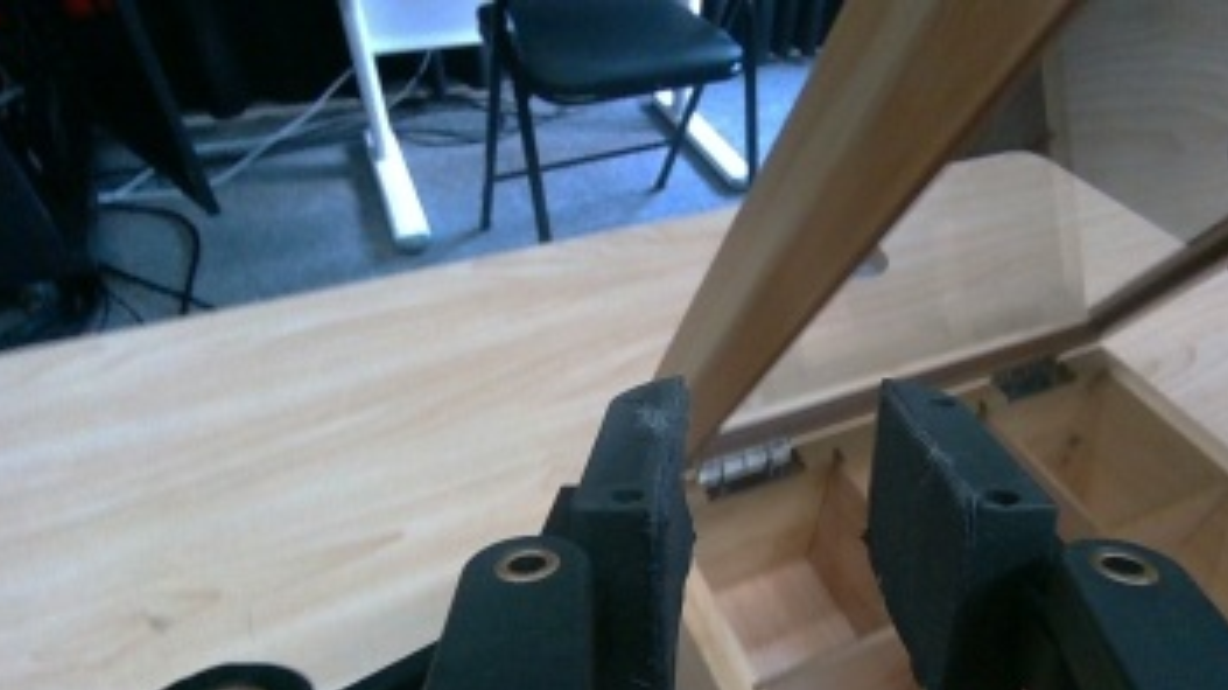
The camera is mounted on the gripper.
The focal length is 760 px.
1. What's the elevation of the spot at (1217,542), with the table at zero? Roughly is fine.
roughly 5 cm
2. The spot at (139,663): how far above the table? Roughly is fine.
roughly 0 cm
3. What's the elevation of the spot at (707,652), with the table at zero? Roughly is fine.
roughly 7 cm
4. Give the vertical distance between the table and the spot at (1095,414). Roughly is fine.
roughly 5 cm
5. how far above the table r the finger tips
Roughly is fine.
roughly 19 cm
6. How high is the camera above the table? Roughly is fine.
roughly 28 cm
